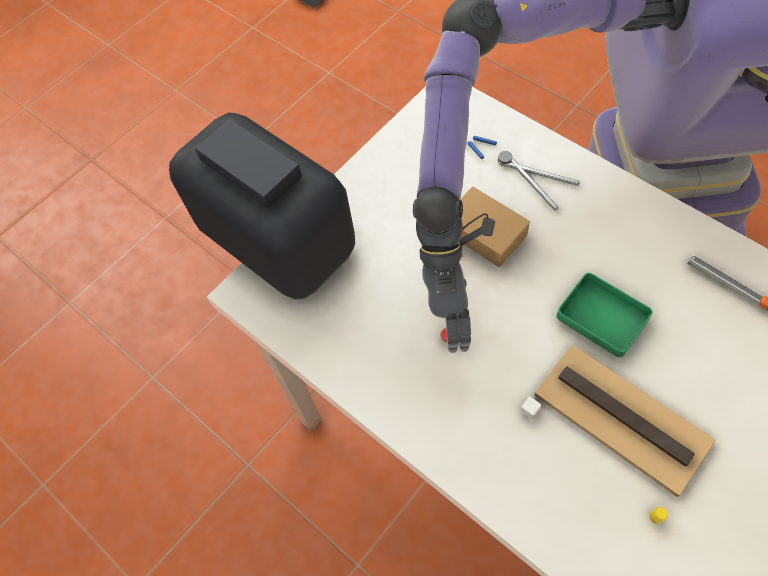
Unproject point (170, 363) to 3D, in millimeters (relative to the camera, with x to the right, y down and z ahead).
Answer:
(-627, 222, 2072)

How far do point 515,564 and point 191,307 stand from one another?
46.50 inches

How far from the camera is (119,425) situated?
1.992 m

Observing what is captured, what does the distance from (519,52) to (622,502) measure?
6.258 feet

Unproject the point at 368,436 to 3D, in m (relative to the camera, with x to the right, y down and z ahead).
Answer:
(-0.042, 0.405, 1.925)

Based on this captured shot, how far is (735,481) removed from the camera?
1.072m

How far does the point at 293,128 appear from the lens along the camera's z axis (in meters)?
2.467

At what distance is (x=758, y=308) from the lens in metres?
1.203

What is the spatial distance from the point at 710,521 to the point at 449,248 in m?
0.561

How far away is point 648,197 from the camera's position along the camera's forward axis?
1.325 metres

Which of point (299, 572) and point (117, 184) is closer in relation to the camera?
point (299, 572)

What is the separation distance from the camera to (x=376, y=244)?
4.328 ft

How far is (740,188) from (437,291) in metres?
0.978

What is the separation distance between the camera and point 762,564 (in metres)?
1.015

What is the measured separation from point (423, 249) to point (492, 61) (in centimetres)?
168.6

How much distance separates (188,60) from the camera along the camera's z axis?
2.665m

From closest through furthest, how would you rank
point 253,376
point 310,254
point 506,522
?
point 506,522, point 310,254, point 253,376

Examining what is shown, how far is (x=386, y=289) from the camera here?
4.174 ft

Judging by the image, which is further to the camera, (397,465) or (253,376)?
(253,376)

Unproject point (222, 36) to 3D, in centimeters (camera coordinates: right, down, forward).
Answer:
(-62.2, -96.8, 271.4)

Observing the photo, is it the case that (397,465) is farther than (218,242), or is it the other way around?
(397,465)

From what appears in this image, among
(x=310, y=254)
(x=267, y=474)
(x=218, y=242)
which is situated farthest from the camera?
(x=267, y=474)

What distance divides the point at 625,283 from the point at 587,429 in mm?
286
